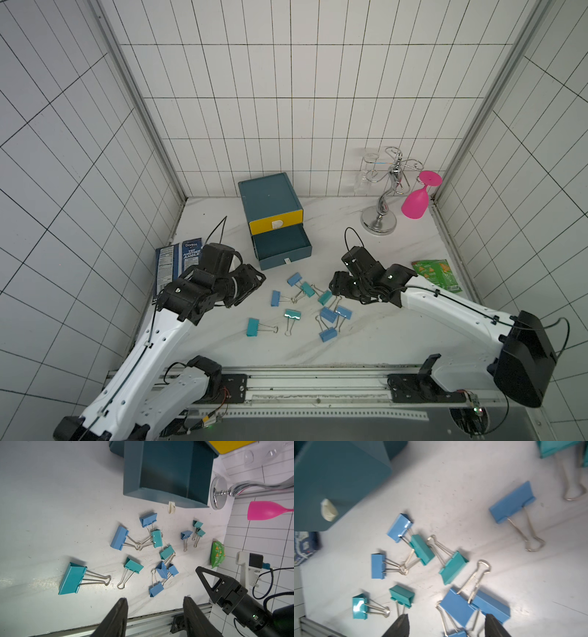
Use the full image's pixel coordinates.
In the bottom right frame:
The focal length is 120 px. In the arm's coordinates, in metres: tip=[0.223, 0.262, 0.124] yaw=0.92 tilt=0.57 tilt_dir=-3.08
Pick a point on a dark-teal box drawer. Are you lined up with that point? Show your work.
Dark-teal box drawer: at (323, 488)
Spot straight below the gripper: (474, 582)
Offset right in the image ≈ -0.145 m
Offset up in the image ≈ 0.113 m
Image right, in the arm's axes = (cos(yaw), sin(yaw)) = (cos(0.92), sin(0.92)) = (0.606, 0.796)
Image up, in the arm's axes = (-sin(yaw), cos(yaw)) = (-0.796, 0.606)
Move = offset right · image right + offset up · image up = -0.145 · (0.606, 0.796) + 0.113 · (-0.796, 0.606) = (-0.178, -0.047) m
Target = tip + move = (0.223, 0.262) + (-0.178, -0.047) = (0.045, 0.215) m
Length of the move = √((-0.178)² + (-0.047)²) = 0.184 m
Lined up (within 0.02 m)? 0.184 ≥ 0.02, so no
